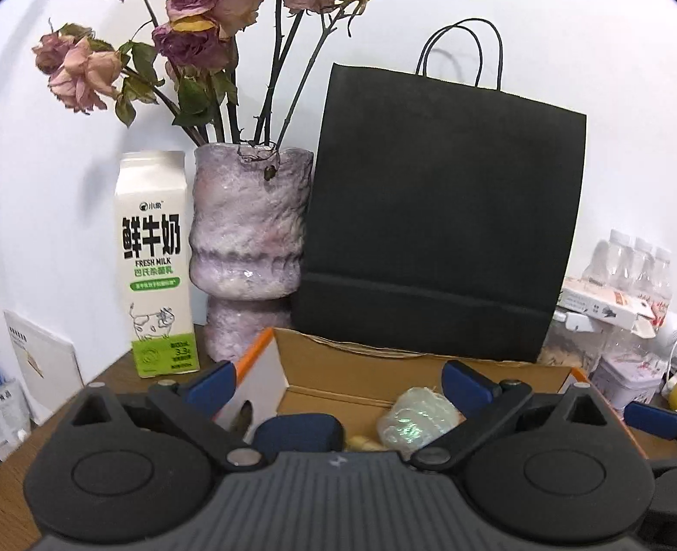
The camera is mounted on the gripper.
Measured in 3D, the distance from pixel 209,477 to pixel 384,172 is 26.1 centimetres.
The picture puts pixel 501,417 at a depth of 7.1 centimetres.
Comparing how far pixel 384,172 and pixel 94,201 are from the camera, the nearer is pixel 384,172.
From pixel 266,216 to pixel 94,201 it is 40.0 centimetres.
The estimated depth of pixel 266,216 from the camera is 28.3 centimetres.
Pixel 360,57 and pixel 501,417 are 40.4 centimetres apart.
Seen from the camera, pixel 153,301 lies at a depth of 27.9 centimetres.
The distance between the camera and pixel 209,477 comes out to 4.9 centimetres.
